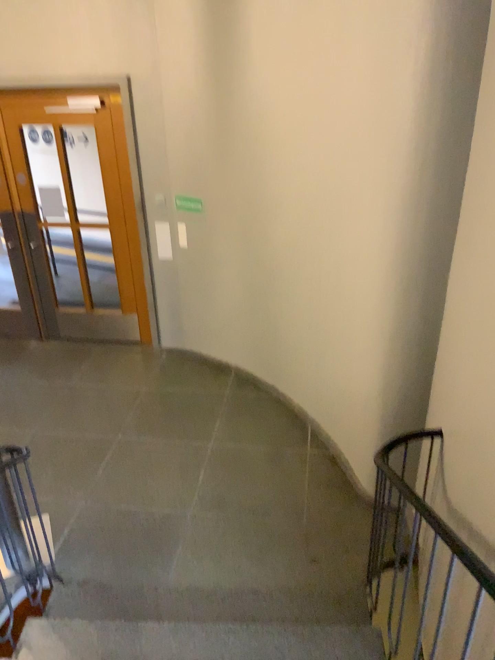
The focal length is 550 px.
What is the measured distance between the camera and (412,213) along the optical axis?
8.84ft

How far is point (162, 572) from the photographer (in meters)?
3.11

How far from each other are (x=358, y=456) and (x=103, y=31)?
3.64 m

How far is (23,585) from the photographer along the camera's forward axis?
9.09 feet

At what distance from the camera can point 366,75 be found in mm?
2768

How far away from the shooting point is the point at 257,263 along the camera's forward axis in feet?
14.1

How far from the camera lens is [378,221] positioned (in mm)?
2912

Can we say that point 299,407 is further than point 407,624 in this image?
Yes

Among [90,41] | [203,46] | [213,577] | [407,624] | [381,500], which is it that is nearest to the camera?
[407,624]

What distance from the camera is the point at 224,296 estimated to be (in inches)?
186

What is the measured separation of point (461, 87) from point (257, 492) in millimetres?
2667

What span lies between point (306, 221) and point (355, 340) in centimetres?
88

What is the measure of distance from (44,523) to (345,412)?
6.43ft

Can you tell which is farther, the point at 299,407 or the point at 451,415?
the point at 299,407

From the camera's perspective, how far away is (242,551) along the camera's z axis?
3.23m

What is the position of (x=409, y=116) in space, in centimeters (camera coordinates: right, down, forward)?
(75, -95, 252)

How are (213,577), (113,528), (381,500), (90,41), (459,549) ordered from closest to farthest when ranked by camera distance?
1. (459,549)
2. (381,500)
3. (213,577)
4. (113,528)
5. (90,41)

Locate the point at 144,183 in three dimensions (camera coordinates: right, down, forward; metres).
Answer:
(-0.87, -1.19, 4.66)

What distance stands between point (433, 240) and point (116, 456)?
8.81 feet

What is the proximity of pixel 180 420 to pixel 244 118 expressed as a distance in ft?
7.72

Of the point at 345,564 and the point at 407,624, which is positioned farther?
the point at 345,564

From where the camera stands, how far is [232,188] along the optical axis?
4.25m

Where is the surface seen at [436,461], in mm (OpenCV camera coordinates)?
(912, 668, 2639)
